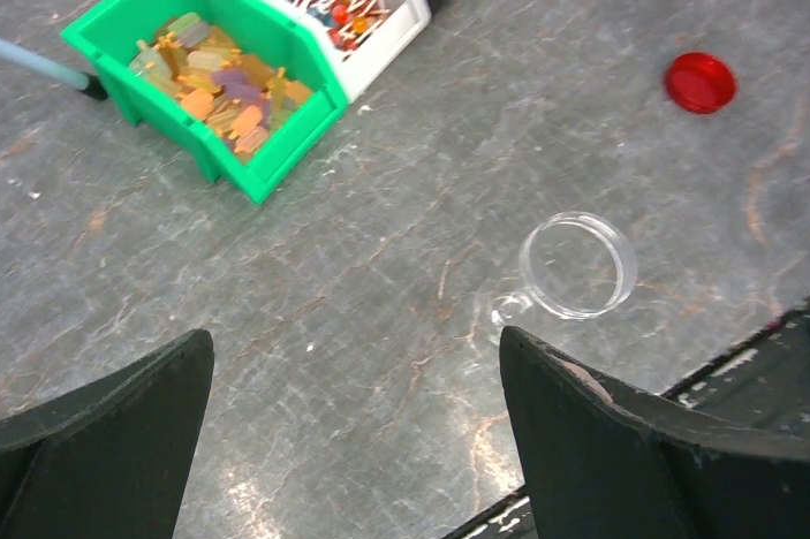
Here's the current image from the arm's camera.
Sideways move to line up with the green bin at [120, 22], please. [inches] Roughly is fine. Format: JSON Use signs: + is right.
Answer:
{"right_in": -7}
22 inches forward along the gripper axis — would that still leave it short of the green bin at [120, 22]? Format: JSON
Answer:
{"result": false}
